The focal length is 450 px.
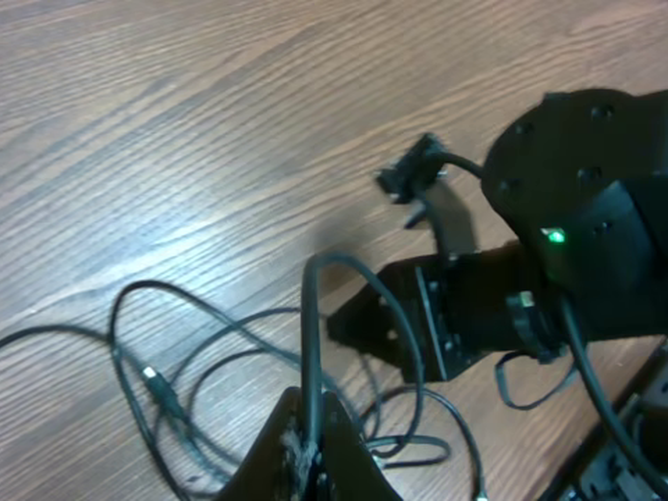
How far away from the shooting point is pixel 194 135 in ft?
1.209

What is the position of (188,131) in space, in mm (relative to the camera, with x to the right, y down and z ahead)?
(-120, -98, 367)

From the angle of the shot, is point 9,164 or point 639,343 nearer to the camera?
point 9,164

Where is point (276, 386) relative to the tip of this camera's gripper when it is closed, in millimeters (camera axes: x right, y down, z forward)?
(-40, 71, 252)

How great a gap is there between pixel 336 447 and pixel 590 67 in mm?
688

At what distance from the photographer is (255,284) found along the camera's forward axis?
36.0cm

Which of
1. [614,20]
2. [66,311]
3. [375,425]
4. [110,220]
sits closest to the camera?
[66,311]

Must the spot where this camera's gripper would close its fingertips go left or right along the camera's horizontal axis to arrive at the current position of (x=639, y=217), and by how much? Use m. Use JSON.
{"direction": "right", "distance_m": 0.111}

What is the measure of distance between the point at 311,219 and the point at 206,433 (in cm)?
18.8

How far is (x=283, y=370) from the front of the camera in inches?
13.87

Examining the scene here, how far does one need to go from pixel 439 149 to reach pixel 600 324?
0.123 metres

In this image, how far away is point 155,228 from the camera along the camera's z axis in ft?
1.112

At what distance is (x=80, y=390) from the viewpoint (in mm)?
295

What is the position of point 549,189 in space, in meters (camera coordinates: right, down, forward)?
(0.075, -0.021, 0.161)

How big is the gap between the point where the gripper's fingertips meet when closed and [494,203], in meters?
0.116

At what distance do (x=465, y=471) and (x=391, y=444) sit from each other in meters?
0.076

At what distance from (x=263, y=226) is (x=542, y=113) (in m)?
0.242

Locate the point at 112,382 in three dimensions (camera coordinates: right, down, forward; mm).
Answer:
(-153, 91, 304)

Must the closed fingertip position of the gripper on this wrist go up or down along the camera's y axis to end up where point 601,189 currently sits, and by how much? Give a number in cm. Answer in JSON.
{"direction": "up", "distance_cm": 5.4}

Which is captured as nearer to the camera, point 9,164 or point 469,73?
point 9,164

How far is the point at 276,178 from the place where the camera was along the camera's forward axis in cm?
38.8

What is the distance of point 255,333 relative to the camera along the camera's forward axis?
35.1cm

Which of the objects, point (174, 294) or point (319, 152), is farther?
point (319, 152)

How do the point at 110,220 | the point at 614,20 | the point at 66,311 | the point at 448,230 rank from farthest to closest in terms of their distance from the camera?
1. the point at 614,20
2. the point at 110,220
3. the point at 66,311
4. the point at 448,230

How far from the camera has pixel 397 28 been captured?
0.484m

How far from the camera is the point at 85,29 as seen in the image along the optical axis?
353 mm

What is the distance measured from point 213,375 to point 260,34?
12.06 inches
